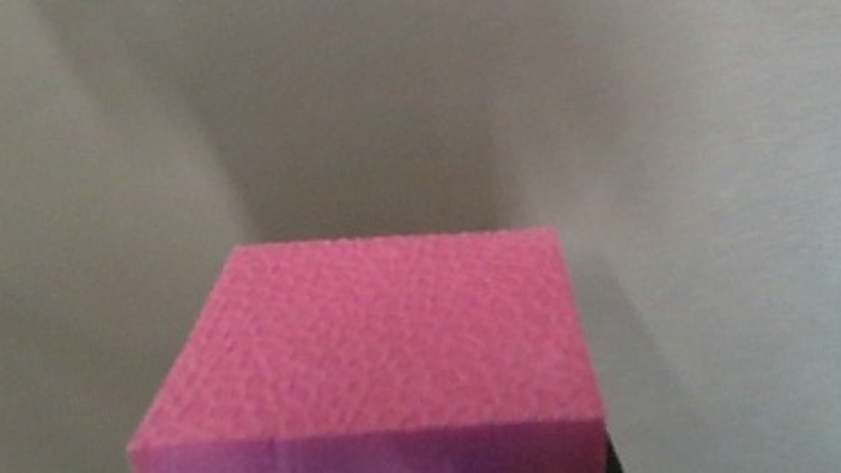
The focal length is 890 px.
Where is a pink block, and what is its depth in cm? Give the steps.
Location: (368, 451)
Opposite edges: (132, 455), (603, 455)
Size in pixels = 603 − 132 = 471 px
Physical size ≈ 5.9 cm
Depth = focal length × physical size ÷ size in pixels = 890 × 5.9 ÷ 471 = 11.1 cm
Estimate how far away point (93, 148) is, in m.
0.229
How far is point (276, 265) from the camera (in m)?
0.158
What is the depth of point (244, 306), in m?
0.144
